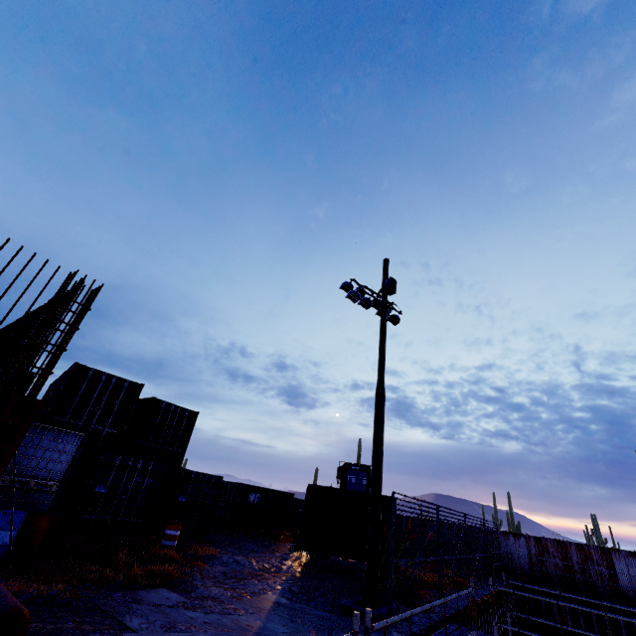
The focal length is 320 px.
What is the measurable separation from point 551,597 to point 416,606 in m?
13.7

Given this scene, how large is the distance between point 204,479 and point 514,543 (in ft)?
63.6

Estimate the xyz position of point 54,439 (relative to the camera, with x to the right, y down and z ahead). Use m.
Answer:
(-6.97, 3.22, 8.40)

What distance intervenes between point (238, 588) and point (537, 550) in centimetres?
1997

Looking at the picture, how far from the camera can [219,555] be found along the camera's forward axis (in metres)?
11.3

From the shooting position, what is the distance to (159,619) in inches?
212

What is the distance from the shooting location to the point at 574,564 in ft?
54.3

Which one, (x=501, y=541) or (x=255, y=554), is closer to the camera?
(x=255, y=554)

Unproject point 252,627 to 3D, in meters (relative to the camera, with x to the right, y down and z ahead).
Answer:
(-1.16, 5.53, 5.68)

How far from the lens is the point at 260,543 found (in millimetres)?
16500

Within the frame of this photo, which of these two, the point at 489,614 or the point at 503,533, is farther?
the point at 503,533

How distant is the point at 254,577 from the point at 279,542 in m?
9.30

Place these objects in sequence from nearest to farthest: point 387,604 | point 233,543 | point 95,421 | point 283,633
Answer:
point 283,633
point 387,604
point 95,421
point 233,543

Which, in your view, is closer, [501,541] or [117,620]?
[117,620]

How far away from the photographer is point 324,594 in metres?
8.53

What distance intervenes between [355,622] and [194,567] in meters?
9.35

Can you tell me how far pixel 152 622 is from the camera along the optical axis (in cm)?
523

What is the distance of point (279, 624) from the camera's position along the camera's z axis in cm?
602

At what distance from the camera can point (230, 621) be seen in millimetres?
5781

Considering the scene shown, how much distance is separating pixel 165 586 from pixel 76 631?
3.51 metres

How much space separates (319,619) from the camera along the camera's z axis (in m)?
6.63

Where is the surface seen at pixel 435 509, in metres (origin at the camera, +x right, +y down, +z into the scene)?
(4.04, 6.57, 10.91)

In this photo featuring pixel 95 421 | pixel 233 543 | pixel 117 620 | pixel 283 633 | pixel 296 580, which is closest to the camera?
pixel 117 620
